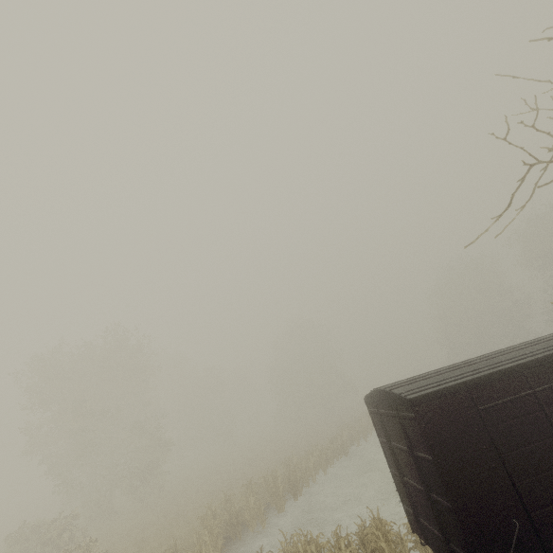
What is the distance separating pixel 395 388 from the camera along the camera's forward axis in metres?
7.36

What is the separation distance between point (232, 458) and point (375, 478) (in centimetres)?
2635

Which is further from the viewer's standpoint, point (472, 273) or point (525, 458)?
point (472, 273)

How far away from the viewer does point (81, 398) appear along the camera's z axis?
85.7 feet

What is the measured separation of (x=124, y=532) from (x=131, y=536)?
2.53ft

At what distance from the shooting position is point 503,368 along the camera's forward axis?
21.7 ft

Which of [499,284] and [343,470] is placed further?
[499,284]

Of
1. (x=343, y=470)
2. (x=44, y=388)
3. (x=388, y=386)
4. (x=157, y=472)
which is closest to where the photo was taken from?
(x=388, y=386)

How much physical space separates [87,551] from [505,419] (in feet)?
66.0

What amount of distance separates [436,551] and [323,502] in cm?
1240

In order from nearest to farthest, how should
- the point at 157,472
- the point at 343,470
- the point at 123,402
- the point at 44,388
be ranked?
the point at 343,470, the point at 157,472, the point at 44,388, the point at 123,402

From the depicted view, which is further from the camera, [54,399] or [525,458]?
[54,399]

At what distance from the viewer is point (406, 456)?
7.42 meters

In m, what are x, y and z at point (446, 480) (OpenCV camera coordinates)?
(3.33, 4.03, 5.85)

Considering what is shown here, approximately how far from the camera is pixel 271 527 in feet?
52.2

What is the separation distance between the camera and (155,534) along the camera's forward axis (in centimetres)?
1808

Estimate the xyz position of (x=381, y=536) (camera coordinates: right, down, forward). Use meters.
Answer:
(3.01, 7.52, 8.51)
